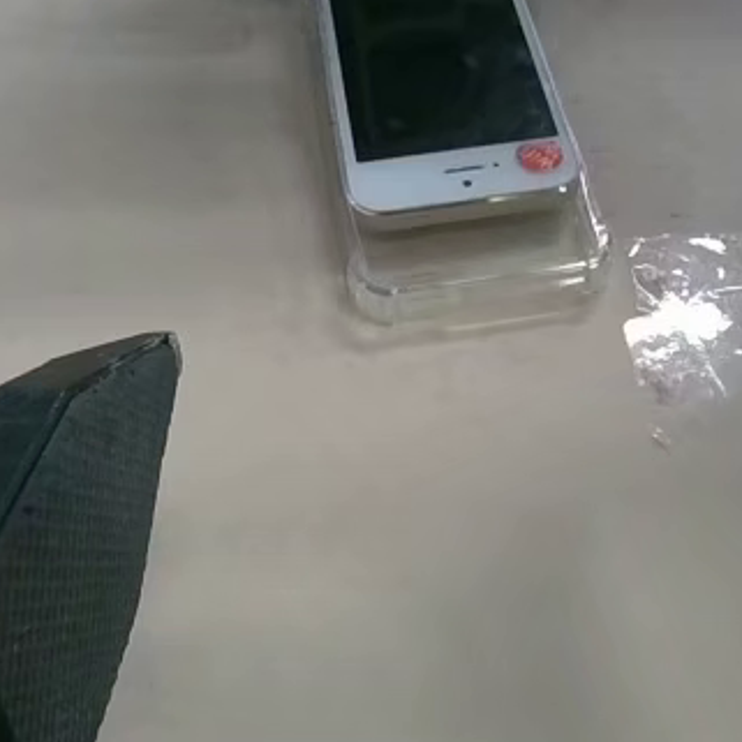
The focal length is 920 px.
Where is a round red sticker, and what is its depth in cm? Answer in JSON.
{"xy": [537, 156], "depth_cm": 20.8}
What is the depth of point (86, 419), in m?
0.077
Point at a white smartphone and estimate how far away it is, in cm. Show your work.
Location: (444, 105)
Edges: (327, 74), (540, 43)
Apparent span = sqrt((540 - 327)^2 + (74 - 43)^2) = 215 px
Real span ≈ 5.3 cm
Distance = focal length * real span / apparent span = 920 * 5.3 / 215 = 22.7 cm
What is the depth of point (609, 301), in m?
0.198
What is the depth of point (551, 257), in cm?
20.5
